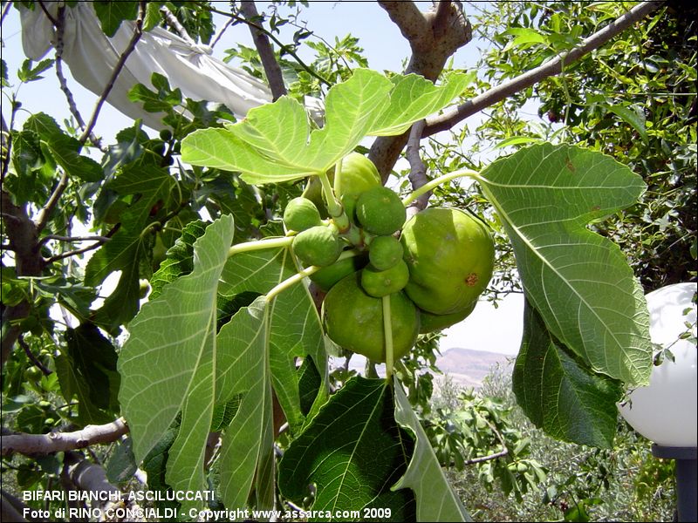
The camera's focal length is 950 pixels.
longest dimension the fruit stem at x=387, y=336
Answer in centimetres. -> About 4.5 cm.
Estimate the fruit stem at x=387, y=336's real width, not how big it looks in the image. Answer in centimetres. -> About 0.4 cm.
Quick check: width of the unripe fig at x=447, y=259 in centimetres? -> About 4.7 cm.
